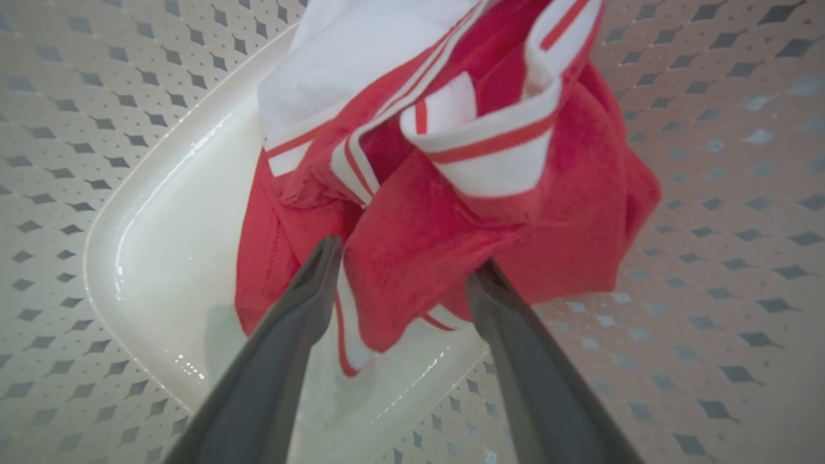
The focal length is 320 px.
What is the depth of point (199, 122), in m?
0.150
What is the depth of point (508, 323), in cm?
6.9
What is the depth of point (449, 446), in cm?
13.7
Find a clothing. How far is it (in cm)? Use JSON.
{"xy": [477, 153], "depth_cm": 7.3}
